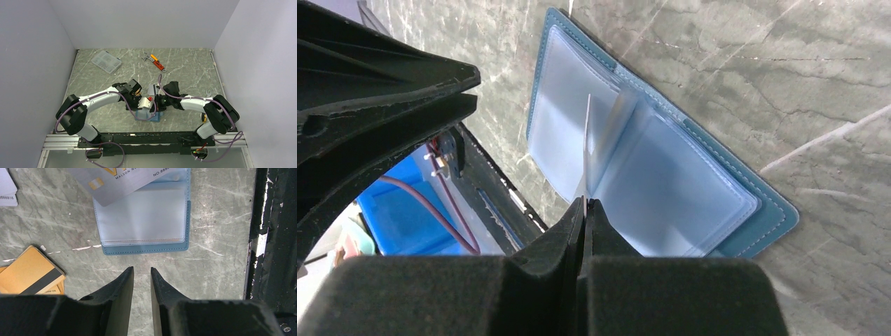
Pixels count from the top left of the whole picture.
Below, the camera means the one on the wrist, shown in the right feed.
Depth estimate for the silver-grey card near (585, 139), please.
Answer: 17.7cm
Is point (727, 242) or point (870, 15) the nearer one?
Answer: Point (870, 15)
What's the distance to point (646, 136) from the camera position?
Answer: 14.8cm
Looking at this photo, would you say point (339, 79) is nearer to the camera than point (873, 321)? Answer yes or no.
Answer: No
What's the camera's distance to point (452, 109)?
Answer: 17.4cm
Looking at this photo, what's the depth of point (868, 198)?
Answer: 9.5cm
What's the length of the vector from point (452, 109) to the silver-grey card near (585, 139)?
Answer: 7.8cm
